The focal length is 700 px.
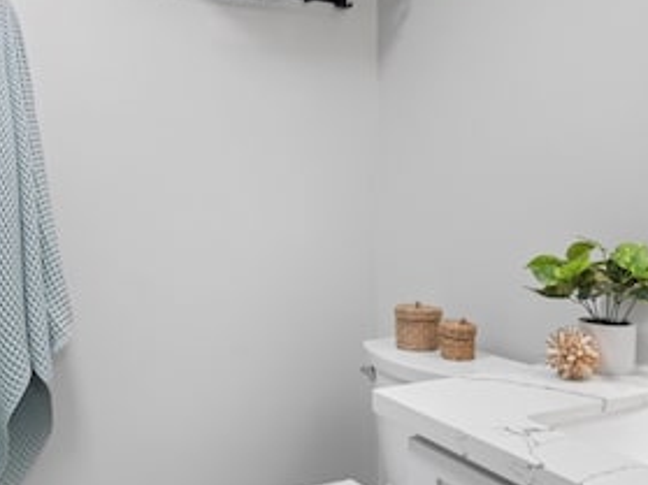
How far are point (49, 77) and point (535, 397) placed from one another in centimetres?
135

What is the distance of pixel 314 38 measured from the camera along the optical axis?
211 cm

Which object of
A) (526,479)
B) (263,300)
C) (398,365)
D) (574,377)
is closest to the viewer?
(526,479)

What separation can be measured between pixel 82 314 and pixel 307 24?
108 cm

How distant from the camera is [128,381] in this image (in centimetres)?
187

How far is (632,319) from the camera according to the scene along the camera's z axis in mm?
1507

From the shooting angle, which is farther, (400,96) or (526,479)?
(400,96)

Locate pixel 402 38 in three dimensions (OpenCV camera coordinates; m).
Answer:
(0.24, -0.63, 2.12)

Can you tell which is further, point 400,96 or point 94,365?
point 400,96

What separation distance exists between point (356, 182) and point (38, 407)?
3.73 feet

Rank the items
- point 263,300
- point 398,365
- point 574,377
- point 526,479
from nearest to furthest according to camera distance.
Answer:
1. point 526,479
2. point 574,377
3. point 398,365
4. point 263,300

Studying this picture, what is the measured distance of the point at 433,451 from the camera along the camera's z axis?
1.13 m

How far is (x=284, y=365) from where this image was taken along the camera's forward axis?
2114 mm

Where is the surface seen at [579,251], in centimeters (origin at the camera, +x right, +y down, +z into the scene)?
(51, 2, 143)

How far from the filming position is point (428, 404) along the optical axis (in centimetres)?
115

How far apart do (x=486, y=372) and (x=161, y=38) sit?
120cm

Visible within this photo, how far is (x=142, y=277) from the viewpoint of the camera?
1.87 m

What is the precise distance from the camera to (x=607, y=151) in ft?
5.01

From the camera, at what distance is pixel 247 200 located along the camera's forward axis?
2.03 m

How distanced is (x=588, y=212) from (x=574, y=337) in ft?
1.13

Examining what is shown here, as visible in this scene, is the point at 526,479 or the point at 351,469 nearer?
the point at 526,479

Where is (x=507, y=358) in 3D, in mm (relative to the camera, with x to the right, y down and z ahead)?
(455, 287, 1789)

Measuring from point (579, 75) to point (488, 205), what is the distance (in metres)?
0.41
